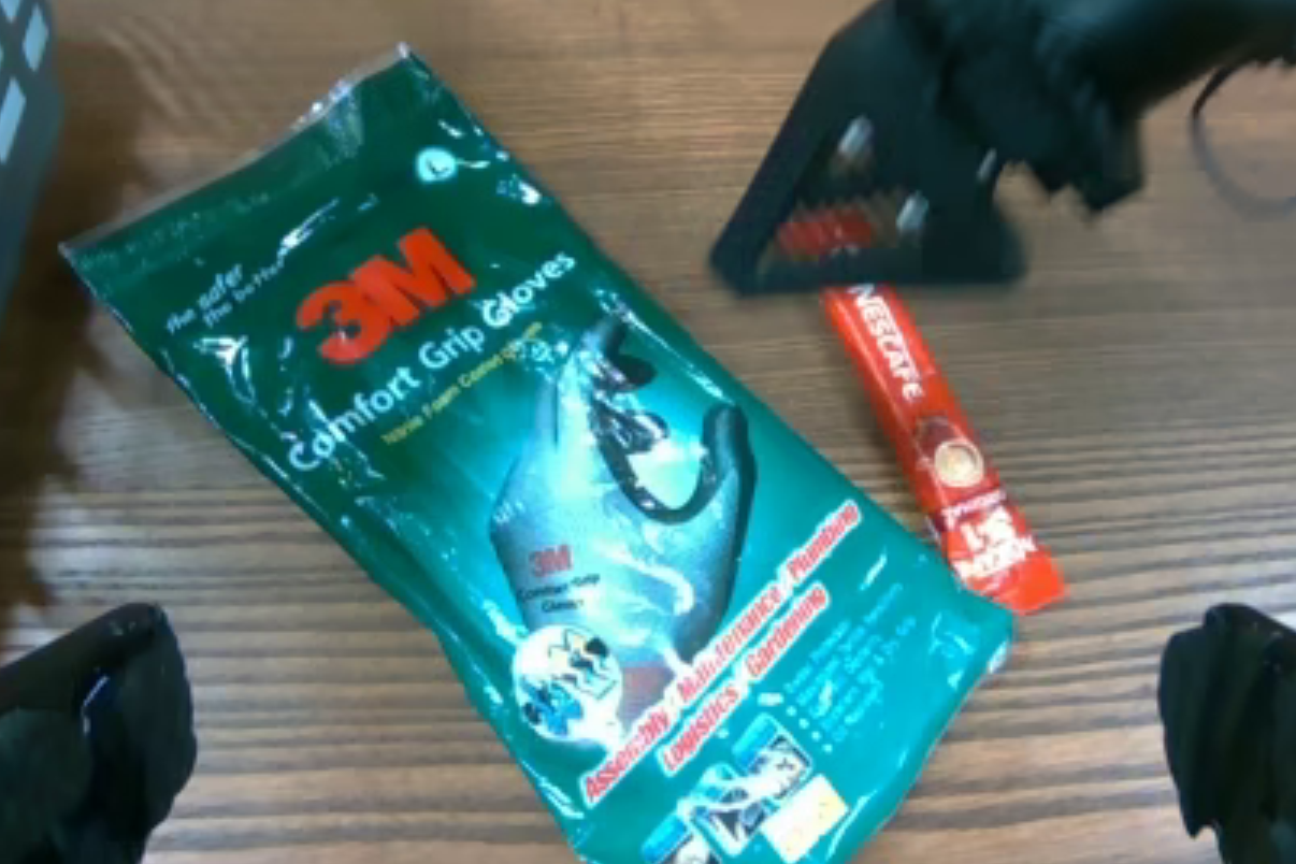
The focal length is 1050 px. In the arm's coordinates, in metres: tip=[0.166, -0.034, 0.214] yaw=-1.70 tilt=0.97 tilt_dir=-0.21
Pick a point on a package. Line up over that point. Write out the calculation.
Package: pixel (723, 646)
Where the gripper would land: (592, 802)
Offset right in the image ≈ 0.035 m
Offset up in the image ≈ 0.041 m
Image right, in the arm's axes = (cos(yaw), sin(yaw)) = (cos(-1.70), sin(-1.70)) = (-0.129, -0.992)
Image up, in the arm's axes = (-sin(yaw), cos(yaw)) = (0.992, -0.129)
Move = offset right × image right + offset up × image up = 0.035 × (-0.129, -0.992) + 0.041 × (0.992, -0.129) = (0.036, -0.040) m
New position = tip + move = (0.166, -0.034) + (0.036, -0.040) = (0.202, -0.074) m
Length of the move = √(0.036² + (-0.040)²) = 0.054 m
Lined up before moving (within 0.02 m)? 0.054 ≥ 0.02, so no
